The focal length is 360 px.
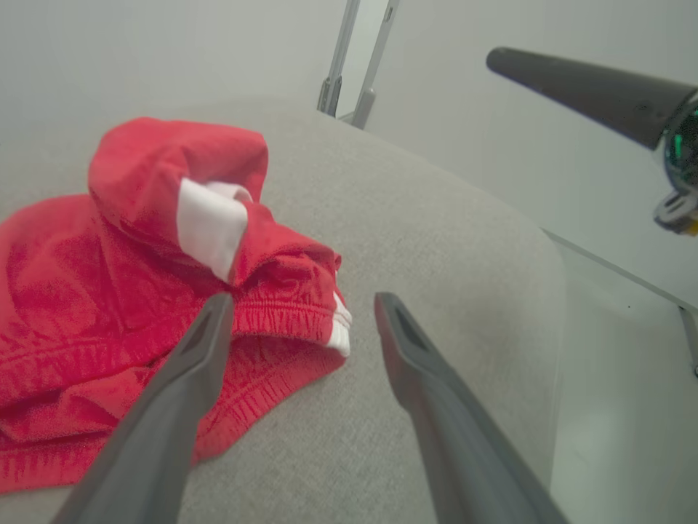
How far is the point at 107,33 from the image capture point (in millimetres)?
540

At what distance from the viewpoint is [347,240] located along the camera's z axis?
31.5cm

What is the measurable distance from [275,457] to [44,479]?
0.297 feet

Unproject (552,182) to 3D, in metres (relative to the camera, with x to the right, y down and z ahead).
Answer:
(0.558, -0.219, 1.051)

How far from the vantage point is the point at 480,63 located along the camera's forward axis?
3.262 ft

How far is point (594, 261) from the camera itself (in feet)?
3.359

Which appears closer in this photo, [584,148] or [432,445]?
[432,445]

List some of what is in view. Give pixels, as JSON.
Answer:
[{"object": "garment", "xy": [63, 290]}]

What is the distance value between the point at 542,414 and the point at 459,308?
0.094 metres

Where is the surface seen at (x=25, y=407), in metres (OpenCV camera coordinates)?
(-0.120, 0.054, 0.115)

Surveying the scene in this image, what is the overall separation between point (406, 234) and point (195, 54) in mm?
640

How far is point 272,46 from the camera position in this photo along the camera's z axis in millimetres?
883

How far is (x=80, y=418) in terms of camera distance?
0.120 meters

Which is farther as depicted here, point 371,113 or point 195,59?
point 371,113

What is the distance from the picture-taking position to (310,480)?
159mm

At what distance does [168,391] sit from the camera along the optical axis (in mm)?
67

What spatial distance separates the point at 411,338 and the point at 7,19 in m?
0.671

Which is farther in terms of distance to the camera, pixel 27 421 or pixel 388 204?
pixel 388 204
